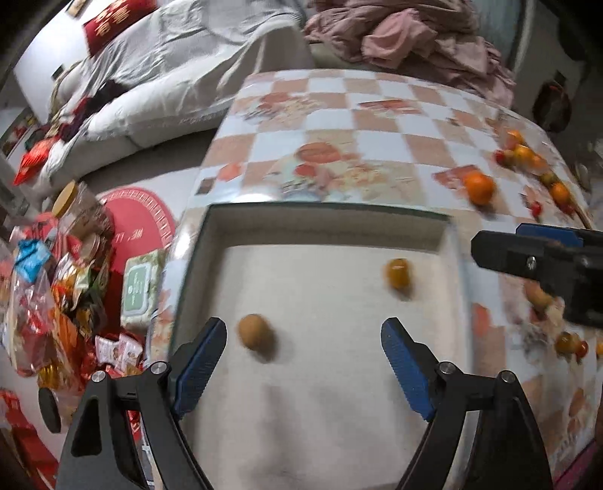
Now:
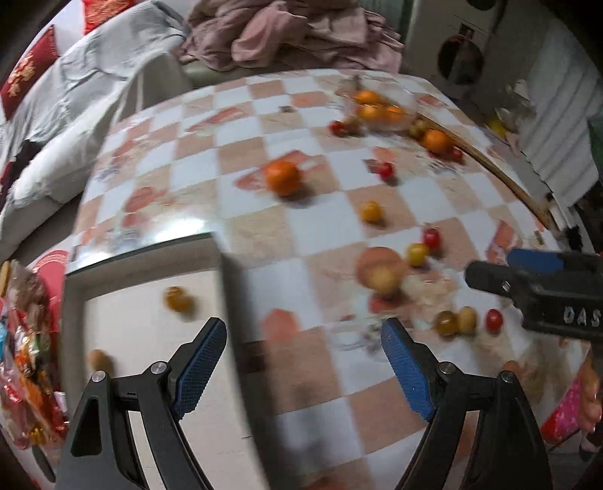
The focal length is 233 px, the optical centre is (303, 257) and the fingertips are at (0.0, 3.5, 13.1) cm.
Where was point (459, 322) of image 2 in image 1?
[570, 344]
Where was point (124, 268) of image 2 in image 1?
[307, 220]
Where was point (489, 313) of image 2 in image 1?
[581, 343]
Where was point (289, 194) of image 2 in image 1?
[482, 204]
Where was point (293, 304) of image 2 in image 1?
[488, 302]
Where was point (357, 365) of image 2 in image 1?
[518, 364]
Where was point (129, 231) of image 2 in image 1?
[308, 181]
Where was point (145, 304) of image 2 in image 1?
[336, 271]
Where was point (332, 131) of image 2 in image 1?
[495, 157]
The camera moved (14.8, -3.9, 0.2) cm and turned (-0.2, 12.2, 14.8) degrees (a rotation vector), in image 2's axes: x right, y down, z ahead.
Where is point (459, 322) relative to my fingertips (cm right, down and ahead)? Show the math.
In image 1: (570, 344)
Lens distortion: too large to triangulate
Depth by eye: about 17.0 cm
Right of the camera: about 14.1 cm
Down from the camera: about 5.9 cm
Offset = (right, down, depth) - fingertips = (14.1, 5.9, 17.0) - (0.0, 3.5, 13.1) = (14.1, 2.4, 3.9) cm
If I closed now, would that point be between the fingertips? no
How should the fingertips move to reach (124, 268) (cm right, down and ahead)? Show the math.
In image 1: (307, 220)
Lens distortion: too large to triangulate
Depth by eye: about 18.8 cm
Right of the camera: about -18.6 cm
Down from the camera: about 1.1 cm
Offset = (right, down, depth) - fingertips = (-18.6, 1.1, 18.8) - (0.0, 3.5, 13.1) = (-18.6, -2.4, 5.7) cm
If I closed now, would that point be between the fingertips? no
